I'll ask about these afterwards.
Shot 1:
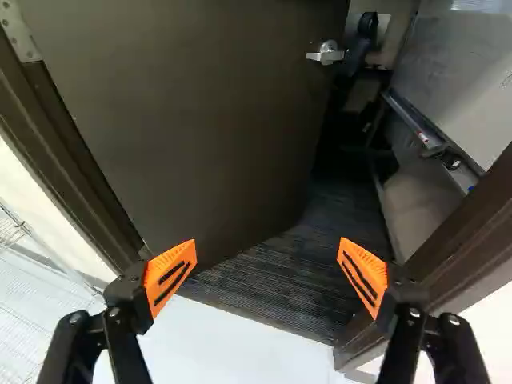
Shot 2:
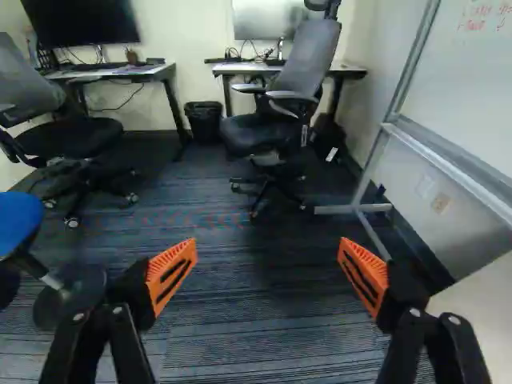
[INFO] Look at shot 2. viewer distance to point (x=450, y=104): 63.2 centimetres
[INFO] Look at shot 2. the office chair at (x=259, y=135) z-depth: 109.7 centimetres
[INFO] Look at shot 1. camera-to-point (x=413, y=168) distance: 137.8 centimetres
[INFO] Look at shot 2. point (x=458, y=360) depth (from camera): 7.9 centimetres
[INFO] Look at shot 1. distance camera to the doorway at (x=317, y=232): 135.6 centimetres
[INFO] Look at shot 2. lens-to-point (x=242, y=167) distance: 183.2 centimetres
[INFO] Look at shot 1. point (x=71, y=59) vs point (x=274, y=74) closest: point (x=71, y=59)
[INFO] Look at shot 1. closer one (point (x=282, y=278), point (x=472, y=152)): point (x=472, y=152)
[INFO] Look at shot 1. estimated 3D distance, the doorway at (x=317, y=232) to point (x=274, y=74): 102.1 centimetres
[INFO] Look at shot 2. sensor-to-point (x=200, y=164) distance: 187.3 centimetres
